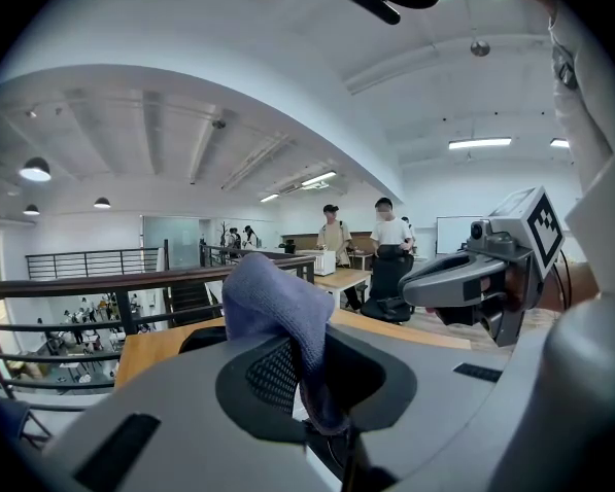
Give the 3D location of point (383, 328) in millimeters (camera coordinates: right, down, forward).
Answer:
(333, 361, 590)

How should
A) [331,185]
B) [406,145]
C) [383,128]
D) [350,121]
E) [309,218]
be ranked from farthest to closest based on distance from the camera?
1. [309,218]
2. [331,185]
3. [406,145]
4. [383,128]
5. [350,121]

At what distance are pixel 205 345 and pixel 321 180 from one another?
439.7 centimetres

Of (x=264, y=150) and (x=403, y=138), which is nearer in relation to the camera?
(x=403, y=138)

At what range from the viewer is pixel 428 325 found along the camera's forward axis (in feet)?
5.469

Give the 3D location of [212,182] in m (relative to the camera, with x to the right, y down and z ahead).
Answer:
(-3.520, -2.375, 5.041)

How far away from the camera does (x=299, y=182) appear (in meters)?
4.475

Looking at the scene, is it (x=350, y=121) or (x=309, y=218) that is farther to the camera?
(x=309, y=218)

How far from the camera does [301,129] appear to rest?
46.44 inches

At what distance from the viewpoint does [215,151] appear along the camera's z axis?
334.8 cm

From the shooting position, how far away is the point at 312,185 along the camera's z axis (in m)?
4.382

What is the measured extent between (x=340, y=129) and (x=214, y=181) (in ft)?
17.438

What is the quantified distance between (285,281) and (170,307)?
5080 mm

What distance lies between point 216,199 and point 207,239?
1.558 m

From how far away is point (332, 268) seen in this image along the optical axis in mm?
1735

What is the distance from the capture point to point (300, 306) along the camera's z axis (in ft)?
0.300

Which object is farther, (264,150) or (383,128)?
(264,150)

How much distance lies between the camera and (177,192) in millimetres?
4218

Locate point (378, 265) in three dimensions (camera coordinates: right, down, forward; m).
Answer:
(0.907, 0.242, 1.875)

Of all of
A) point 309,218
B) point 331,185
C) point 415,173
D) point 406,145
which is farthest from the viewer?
point 309,218

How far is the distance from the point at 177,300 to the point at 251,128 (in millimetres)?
4978

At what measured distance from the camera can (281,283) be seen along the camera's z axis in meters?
0.097

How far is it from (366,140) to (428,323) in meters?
2.831
